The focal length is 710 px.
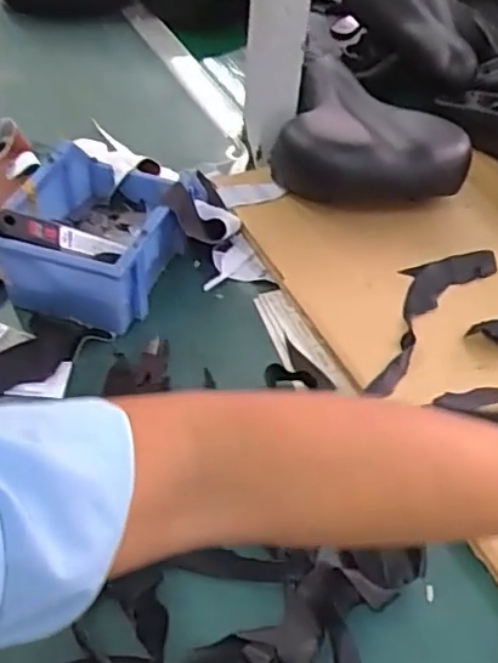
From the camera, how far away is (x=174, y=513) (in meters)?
0.282

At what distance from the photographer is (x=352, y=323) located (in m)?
0.594

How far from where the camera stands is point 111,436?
0.887 ft

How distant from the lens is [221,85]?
1018 mm

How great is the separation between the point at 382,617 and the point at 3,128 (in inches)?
23.88

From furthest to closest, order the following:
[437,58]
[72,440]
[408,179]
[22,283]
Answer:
1. [437,58]
2. [408,179]
3. [22,283]
4. [72,440]

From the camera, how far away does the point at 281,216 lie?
0.691m

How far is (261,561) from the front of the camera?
44.3 cm

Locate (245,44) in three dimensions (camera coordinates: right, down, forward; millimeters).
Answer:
(-4, -397, 990)

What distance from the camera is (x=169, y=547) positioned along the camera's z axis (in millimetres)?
295

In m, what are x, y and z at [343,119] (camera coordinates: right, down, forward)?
(0.091, -0.205, 0.687)

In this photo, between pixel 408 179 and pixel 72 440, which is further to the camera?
pixel 408 179

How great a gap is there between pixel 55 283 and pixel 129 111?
17.10 inches

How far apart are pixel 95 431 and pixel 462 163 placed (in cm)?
51.6

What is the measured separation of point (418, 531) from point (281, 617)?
0.476ft

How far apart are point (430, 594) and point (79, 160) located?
18.11 inches

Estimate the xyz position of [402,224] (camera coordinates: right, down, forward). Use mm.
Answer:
(150, -105, 688)

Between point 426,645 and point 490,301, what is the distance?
31.0 centimetres

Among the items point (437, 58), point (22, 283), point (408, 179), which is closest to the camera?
point (22, 283)

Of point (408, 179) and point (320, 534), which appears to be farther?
point (408, 179)

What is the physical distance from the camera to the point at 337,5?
36.08 inches

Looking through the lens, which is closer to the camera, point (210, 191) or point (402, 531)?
point (402, 531)

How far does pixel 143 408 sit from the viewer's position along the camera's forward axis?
0.296 m
